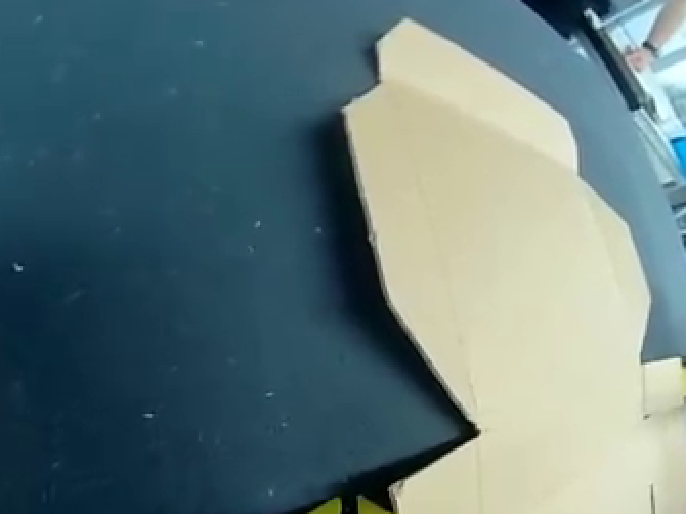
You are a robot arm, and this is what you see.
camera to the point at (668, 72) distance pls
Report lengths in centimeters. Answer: roughly 299.9 cm
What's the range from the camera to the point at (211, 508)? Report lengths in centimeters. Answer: roughly 7.7 cm
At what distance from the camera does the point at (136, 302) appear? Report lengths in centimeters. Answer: roughly 8.7 cm
